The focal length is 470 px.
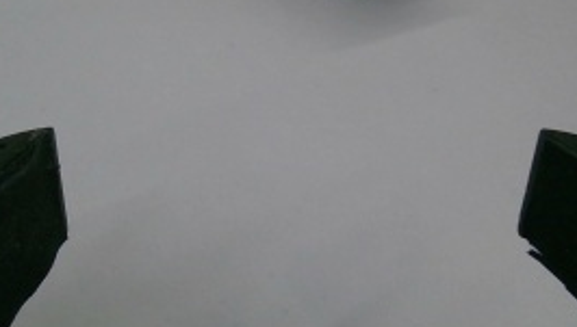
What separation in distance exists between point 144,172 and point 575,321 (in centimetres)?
17.3

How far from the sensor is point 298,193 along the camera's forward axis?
0.19 m

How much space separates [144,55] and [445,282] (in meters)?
0.17

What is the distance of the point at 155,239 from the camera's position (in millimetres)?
162

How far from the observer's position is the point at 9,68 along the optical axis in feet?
0.64

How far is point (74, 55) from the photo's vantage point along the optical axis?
0.21 m

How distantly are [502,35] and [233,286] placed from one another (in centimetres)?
26.2

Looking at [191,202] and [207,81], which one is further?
[207,81]

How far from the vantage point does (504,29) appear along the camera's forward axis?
32.8 centimetres

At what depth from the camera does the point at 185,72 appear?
221 millimetres

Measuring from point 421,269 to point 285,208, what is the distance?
0.184 feet

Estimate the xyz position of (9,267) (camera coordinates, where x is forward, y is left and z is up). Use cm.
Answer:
(7.1, 4.3, -1.6)

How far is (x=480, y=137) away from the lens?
0.24m

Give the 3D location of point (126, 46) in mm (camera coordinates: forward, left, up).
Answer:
(223, 79, 57)

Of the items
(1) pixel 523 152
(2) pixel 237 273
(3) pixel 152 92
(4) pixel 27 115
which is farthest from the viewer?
(1) pixel 523 152

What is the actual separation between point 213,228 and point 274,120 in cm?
6.6

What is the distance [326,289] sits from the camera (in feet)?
0.55

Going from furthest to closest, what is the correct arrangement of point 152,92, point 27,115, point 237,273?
point 152,92, point 27,115, point 237,273

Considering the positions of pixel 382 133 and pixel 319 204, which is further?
pixel 382 133

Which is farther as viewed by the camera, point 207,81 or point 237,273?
point 207,81

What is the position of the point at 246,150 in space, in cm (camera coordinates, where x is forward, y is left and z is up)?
(19.9, 1.8, 0.6)

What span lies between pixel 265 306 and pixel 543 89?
22.6cm

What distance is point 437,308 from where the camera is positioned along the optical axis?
6.80 inches
